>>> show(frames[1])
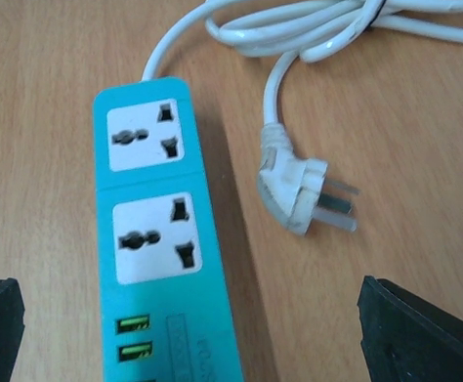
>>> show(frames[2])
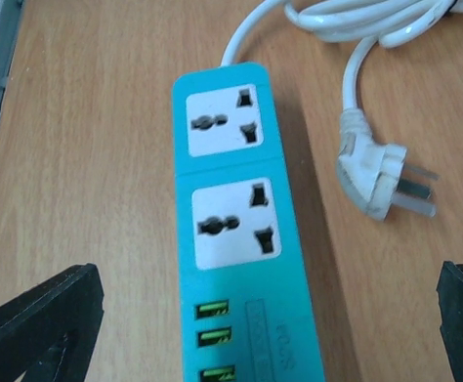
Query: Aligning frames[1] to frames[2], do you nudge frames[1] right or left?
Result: right
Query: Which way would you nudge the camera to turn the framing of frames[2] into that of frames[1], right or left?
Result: right
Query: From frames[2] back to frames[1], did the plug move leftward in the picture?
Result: yes
